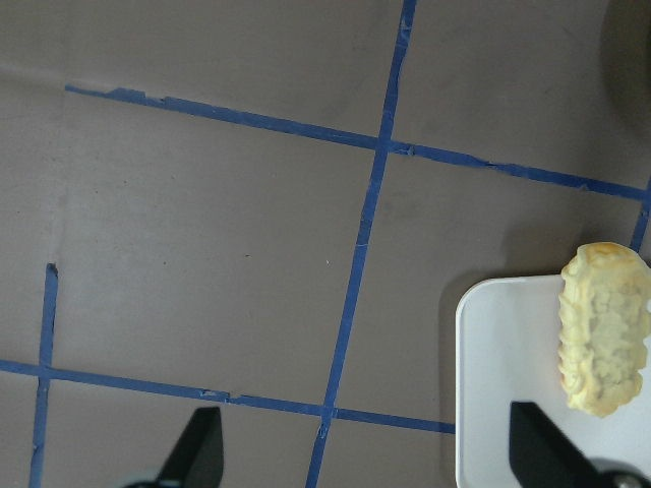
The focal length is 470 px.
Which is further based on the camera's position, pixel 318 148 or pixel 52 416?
pixel 52 416

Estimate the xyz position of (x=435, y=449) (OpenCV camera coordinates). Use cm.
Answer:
(9.9, 18.9, 43.3)

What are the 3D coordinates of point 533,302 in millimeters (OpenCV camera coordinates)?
(178, 51, 409)

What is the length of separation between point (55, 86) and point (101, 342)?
8.13 inches

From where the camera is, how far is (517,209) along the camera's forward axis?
1.305 ft

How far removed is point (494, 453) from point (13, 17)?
53.5 cm

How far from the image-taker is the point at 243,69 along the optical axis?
0.365m

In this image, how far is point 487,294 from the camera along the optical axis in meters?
0.406

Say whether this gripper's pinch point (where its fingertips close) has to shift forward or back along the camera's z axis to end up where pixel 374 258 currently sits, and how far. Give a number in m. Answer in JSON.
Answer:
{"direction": "forward", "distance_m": 0.238}

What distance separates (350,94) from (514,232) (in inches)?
7.06

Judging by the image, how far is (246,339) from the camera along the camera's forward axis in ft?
1.325

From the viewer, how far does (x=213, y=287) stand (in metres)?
0.394

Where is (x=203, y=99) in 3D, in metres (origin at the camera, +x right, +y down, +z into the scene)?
(-0.096, -0.113, 0.367)

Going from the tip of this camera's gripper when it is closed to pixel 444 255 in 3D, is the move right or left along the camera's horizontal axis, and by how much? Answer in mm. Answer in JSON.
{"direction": "right", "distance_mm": 87}

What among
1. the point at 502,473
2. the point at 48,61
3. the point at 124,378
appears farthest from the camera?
the point at 502,473

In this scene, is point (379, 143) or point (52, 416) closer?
point (379, 143)

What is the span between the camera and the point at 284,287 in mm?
398

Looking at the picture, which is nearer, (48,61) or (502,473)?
(48,61)

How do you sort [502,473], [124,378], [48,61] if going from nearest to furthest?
[48,61]
[124,378]
[502,473]

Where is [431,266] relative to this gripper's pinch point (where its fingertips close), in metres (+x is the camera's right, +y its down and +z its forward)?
(0.077, -0.038, 0.242)

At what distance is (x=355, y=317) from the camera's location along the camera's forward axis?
1.333 ft

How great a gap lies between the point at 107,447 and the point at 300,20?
1.293ft

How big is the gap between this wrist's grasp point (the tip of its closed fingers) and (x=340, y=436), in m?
0.289

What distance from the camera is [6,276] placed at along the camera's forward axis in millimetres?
383

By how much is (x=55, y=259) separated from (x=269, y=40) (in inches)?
9.63

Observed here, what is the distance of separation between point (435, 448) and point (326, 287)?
184mm

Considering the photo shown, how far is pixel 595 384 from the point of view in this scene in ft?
1.268
